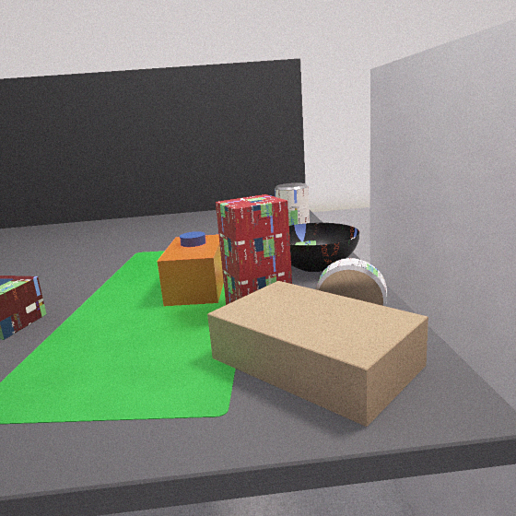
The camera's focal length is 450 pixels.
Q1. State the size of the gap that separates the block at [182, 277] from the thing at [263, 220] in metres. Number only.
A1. 0.02

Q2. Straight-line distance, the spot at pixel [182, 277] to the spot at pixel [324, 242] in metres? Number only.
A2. 0.30

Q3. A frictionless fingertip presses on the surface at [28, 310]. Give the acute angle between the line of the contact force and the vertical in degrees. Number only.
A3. 90

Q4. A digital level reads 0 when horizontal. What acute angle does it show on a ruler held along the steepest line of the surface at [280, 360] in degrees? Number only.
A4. 90

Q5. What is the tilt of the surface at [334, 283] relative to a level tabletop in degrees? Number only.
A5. 90

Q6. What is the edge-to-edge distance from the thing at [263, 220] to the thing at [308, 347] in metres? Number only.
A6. 0.02

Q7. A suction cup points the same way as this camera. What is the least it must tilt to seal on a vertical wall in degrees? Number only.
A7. 17

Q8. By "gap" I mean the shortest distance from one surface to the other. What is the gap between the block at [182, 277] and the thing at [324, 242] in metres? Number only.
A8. 0.08

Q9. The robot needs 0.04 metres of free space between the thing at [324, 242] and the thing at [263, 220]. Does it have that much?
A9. yes

